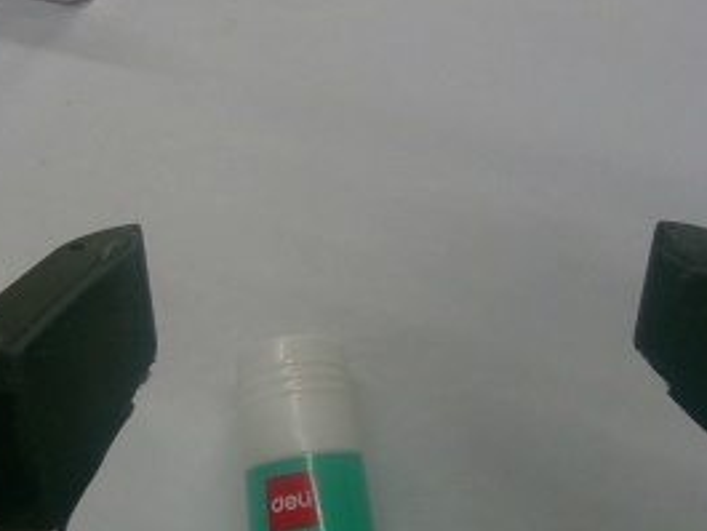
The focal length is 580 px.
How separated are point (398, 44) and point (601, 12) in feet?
0.24

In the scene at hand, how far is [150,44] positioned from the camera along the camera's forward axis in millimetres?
209

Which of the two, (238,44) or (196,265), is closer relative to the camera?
(196,265)

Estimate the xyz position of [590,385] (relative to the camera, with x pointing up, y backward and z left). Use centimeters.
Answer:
(-2.9, -14.2, -5.8)

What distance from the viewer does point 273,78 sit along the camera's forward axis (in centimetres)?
19.7

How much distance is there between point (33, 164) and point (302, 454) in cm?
13.7

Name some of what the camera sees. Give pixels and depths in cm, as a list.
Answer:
- glue stick [308,468]: 11.3 cm

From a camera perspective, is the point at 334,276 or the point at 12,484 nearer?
the point at 12,484

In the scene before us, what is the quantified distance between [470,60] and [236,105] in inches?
3.18

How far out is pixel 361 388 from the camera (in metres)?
0.15

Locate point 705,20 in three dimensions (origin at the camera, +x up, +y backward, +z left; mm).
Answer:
(85, -197, -122)

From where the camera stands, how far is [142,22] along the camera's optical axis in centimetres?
21.4

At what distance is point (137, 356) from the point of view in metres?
0.09

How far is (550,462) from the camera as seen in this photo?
13.5 centimetres

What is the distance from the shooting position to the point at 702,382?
0.08 metres

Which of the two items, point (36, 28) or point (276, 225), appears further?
point (36, 28)

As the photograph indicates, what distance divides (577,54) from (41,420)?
191 mm

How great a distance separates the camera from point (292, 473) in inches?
4.44
